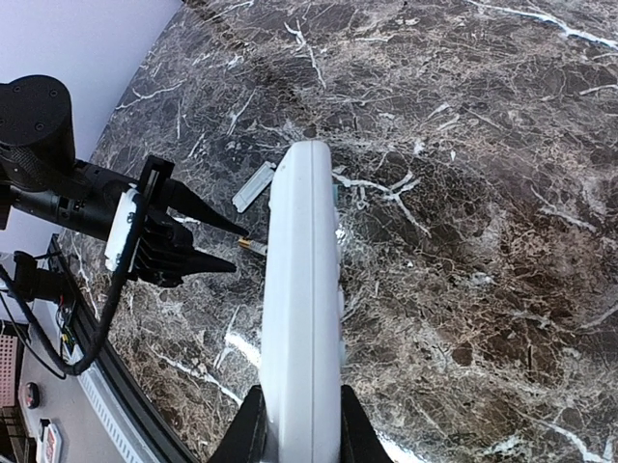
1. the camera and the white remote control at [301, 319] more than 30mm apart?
yes
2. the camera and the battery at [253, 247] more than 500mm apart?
no
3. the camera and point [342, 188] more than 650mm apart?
no
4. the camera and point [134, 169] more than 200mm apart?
yes
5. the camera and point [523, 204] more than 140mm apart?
yes
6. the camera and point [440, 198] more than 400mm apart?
no
